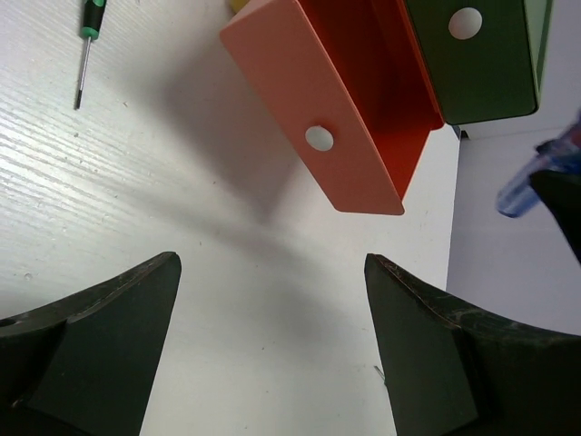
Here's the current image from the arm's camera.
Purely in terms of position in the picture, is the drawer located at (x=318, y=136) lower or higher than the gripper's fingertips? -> higher
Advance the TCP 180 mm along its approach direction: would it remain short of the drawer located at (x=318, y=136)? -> no
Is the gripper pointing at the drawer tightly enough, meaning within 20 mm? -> no
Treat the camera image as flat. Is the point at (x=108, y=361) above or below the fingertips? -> below
